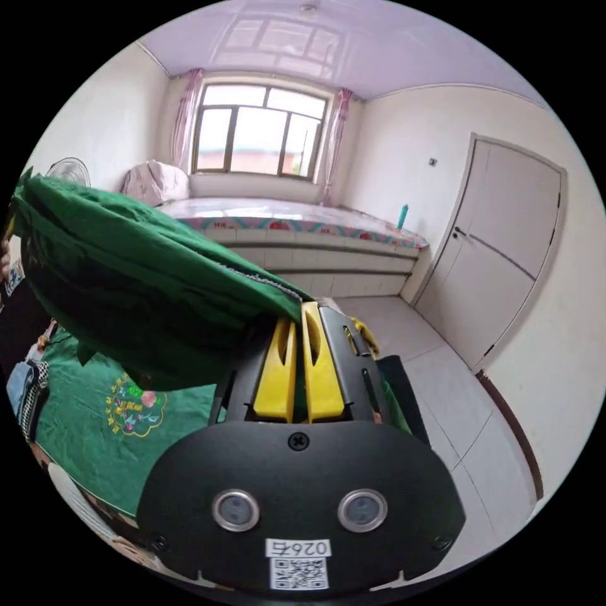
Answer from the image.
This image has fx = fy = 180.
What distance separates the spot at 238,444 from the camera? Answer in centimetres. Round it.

4

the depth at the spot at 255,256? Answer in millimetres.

1370

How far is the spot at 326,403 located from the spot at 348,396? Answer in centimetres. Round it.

1

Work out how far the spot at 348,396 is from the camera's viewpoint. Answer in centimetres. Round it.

6

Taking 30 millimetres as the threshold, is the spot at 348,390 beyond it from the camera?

Yes

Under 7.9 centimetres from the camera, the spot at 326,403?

Yes

